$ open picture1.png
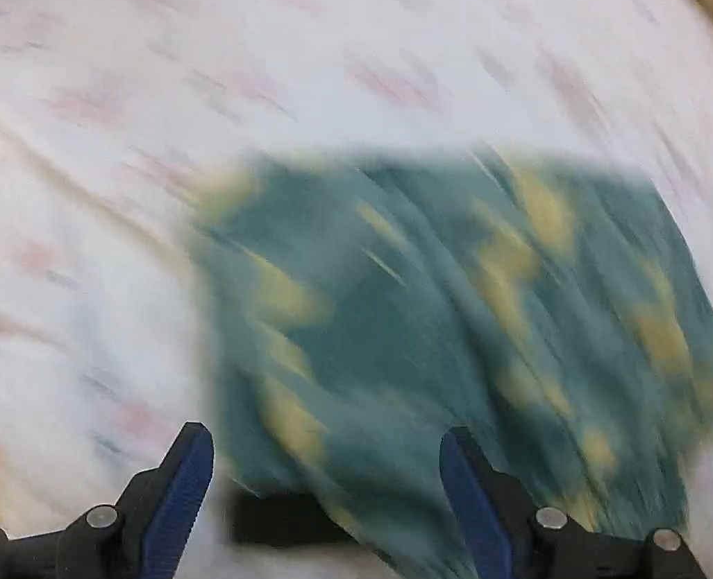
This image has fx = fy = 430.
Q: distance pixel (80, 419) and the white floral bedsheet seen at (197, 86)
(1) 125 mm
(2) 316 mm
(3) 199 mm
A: 3
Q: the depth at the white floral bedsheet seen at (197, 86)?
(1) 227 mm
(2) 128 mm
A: 1
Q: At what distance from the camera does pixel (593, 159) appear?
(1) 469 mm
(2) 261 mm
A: 2
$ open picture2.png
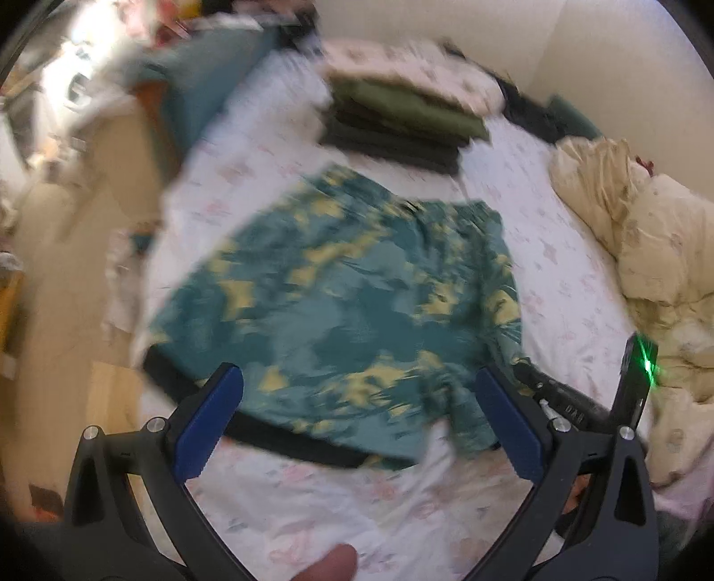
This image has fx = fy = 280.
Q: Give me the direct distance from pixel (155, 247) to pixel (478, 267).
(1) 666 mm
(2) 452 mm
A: 2
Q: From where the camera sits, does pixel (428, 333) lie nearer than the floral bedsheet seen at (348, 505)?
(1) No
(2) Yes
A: 1
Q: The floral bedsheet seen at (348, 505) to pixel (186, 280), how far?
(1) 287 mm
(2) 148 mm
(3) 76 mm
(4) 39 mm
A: 1
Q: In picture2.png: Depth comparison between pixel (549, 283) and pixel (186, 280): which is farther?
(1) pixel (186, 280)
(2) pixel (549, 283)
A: 2
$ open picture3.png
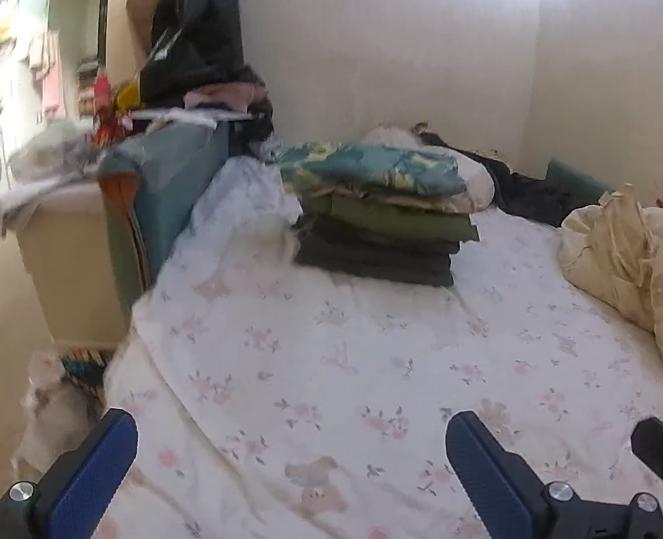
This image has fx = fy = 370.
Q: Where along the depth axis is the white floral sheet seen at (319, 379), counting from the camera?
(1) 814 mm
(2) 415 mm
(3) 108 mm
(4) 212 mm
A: 2
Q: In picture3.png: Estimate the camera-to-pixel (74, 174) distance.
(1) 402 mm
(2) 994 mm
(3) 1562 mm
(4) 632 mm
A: 4
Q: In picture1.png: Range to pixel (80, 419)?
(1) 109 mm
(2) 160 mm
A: 2
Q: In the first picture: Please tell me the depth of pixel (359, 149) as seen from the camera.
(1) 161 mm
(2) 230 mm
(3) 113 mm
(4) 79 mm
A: 2
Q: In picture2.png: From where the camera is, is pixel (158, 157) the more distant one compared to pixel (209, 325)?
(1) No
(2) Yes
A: 2
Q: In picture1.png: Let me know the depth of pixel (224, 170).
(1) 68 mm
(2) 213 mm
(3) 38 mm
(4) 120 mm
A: 2
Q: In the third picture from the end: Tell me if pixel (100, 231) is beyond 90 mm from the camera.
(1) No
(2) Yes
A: 2
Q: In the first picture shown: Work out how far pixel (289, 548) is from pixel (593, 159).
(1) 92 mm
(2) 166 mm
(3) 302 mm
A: 3
